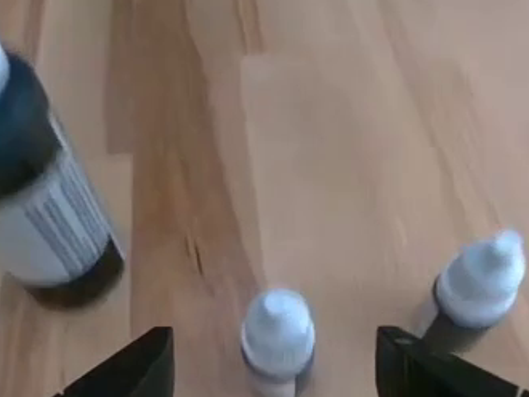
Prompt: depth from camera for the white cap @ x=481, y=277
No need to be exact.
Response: 12 centimetres

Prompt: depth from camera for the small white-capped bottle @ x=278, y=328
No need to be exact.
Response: 11 centimetres

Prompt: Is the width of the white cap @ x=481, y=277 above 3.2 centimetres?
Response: No

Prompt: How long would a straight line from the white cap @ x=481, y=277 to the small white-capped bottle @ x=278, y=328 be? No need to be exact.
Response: 5 centimetres

